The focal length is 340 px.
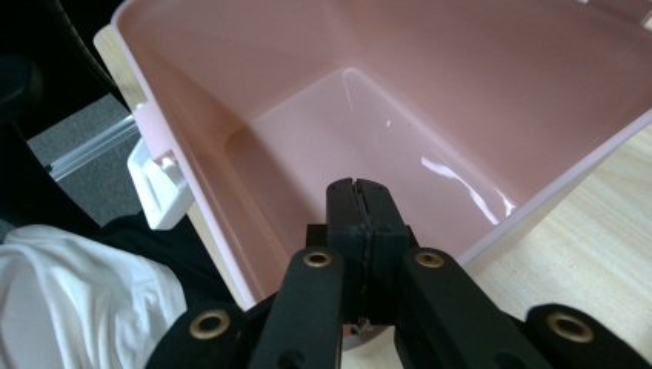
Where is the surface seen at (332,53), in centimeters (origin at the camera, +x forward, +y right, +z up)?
(28.6, 0.6, 11.2)

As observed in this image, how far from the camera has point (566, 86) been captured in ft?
0.52

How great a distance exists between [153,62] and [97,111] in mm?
1391

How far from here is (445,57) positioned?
212 millimetres

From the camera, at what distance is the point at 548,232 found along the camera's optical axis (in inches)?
8.20

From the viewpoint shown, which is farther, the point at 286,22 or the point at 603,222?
the point at 286,22

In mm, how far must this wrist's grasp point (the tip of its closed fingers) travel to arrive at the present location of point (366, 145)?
155

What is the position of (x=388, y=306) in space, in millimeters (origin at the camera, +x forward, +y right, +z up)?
(81, 15, -30)

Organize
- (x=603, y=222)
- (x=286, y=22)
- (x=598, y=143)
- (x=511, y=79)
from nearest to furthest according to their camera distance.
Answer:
(x=598, y=143) < (x=511, y=79) < (x=603, y=222) < (x=286, y=22)

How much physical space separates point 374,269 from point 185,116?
0.20 metres

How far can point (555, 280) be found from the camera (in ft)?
0.64

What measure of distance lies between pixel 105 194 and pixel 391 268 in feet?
4.22

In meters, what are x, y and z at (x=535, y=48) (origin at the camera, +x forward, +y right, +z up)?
(0.161, 0.102, 0.066)

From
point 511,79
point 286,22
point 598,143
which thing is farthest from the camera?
point 286,22

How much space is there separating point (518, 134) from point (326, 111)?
146mm

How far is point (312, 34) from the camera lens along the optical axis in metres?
0.26

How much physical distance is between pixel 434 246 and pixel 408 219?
0.03 m

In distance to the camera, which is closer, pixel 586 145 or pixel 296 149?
pixel 586 145

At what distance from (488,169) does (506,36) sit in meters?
0.09

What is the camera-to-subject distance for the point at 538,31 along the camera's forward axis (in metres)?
0.16

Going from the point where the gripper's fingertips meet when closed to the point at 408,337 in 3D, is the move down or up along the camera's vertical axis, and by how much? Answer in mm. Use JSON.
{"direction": "down", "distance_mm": 27}

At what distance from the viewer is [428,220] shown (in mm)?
223

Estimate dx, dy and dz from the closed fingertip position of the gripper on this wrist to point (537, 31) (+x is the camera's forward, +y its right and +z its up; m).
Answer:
(0.044, 0.091, 0.078)

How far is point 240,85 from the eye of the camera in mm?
258

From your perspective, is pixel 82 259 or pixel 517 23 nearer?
pixel 517 23

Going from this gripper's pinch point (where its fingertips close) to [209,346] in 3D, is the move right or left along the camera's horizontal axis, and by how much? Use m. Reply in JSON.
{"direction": "left", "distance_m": 0.027}

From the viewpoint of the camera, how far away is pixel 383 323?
82 mm
